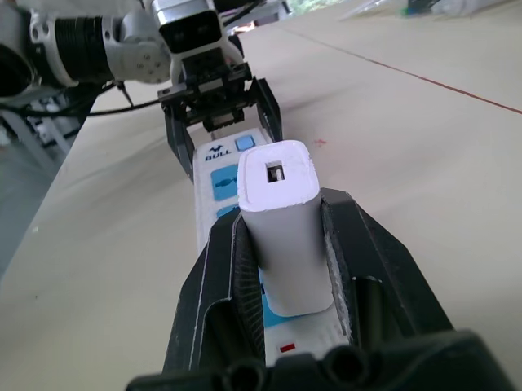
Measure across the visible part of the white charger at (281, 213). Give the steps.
True size ~ 5.6 cm
Endpoints: (273, 144), (293, 315)
Size in pixels = sqrt((293 - 273)**2 + (315 - 144)**2) = 172 px
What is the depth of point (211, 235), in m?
0.08
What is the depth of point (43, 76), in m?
0.30
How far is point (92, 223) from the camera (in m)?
0.27
